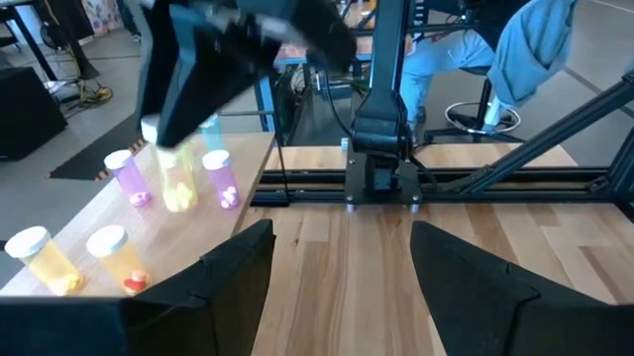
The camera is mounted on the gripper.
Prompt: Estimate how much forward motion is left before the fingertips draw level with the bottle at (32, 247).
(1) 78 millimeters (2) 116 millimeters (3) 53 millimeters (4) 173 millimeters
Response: 2

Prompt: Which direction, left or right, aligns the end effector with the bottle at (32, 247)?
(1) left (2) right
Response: 1

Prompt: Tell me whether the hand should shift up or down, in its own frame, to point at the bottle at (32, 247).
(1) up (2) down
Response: 2

